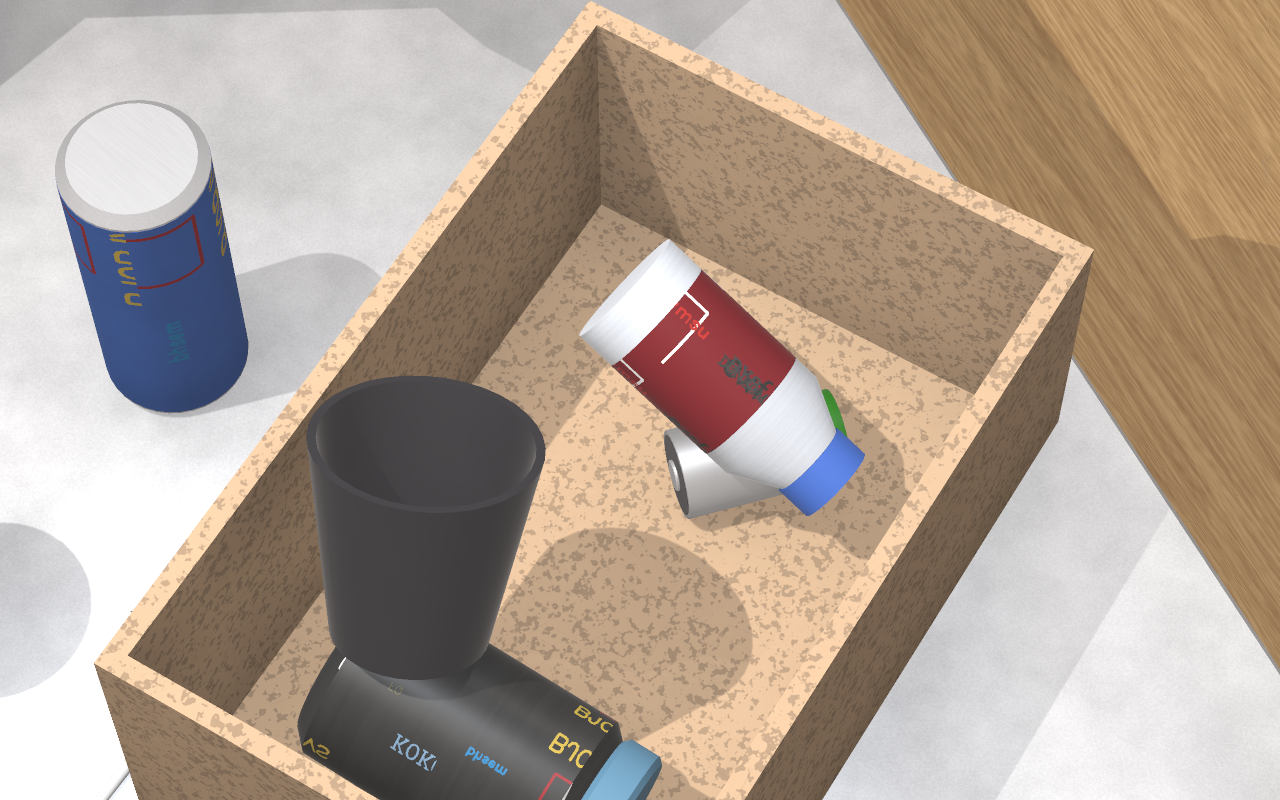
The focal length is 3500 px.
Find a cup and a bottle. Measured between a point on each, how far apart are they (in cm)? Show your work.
Cup: at (410, 558), depth ≈ 109.6 cm
Bottle: at (722, 379), depth ≈ 119.8 cm
Difference across the image ≈ 11.5 cm
Depth difference = 119.8 − 109.6 = 10.2 cm
Total distance = √(difference across the image² + depth difference²) = √(11.5² + 10.2²) = 15.4 cm
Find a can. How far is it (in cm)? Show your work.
Pixel: (153, 254)
Opposite edges: (80, 271), (227, 242)
Apparent size = √((227 − 80)² + (271 − 242)²) = 150 px
Actual size ≈ 5.2 cm
Distance = focal length × actual size ÷ apparent size = 3500 × 5.2 ÷ 150 = 121.3 cm
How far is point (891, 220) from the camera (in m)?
1.225
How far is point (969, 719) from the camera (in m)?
1.230
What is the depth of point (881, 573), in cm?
112.4
